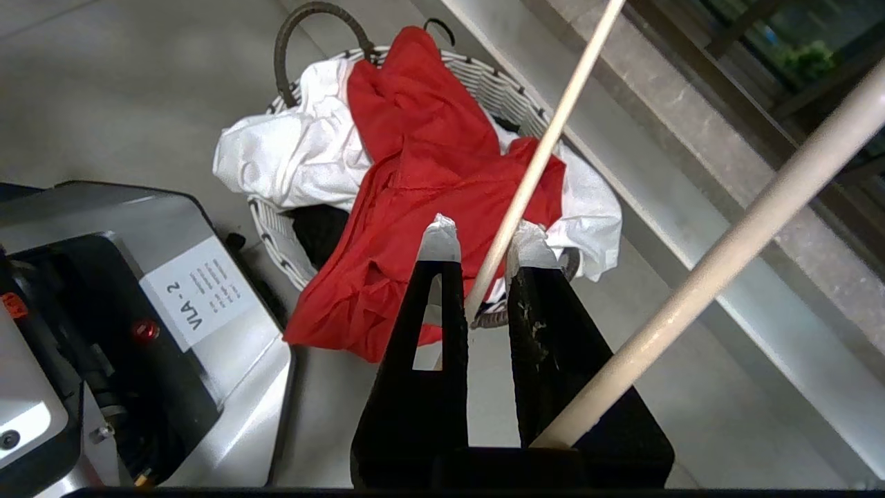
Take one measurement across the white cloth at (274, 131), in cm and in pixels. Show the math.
Actual span ≈ 14.3 cm
Edges: (224, 129), (358, 136)
Apparent span = √((358 - 224)² + (136 - 129)²) = 134 px
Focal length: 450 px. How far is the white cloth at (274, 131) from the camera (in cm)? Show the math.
Distance = focal length · actual span / apparent span = 450 · 14.3 / 134 = 48.0 cm
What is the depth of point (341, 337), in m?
0.451
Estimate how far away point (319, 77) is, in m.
0.524
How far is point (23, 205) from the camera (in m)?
0.527
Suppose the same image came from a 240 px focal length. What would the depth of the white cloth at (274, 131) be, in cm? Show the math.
Distance = focal length · actual span / apparent span = 240 · 14.3 / 134 = 25.6 cm
